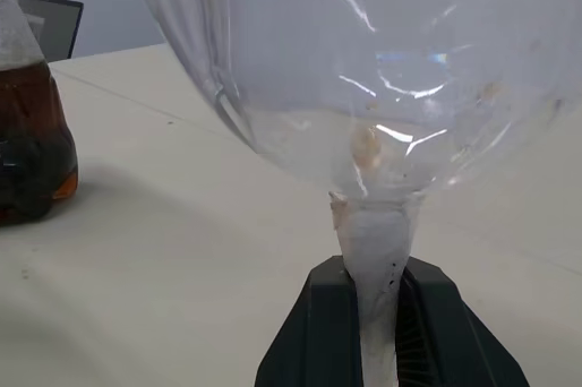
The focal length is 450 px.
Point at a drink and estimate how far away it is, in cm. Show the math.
Pixel: (20, 147)
Opposite edges: (1, 71), (27, 219)
Size in pixels = sqrt((27 - 1)^2 + (219 - 71)^2) = 150 px
True size: about 7.2 cm
Depth = focal length * true size / size in pixels = 450 * 7.2 / 150 = 21.6 cm
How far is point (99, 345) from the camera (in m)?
0.160
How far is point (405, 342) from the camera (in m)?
0.079
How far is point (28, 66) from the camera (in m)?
0.215
